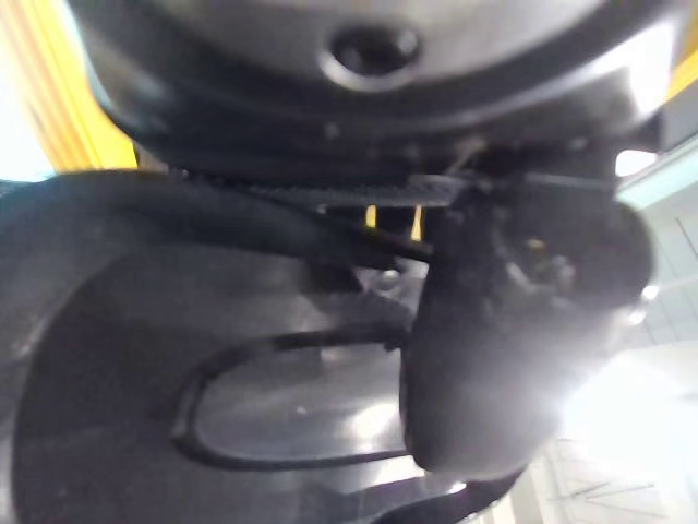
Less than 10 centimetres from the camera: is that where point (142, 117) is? Yes
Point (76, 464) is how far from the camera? 7.0 centimetres
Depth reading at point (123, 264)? 6.4 centimetres
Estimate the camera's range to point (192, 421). 8.0 centimetres
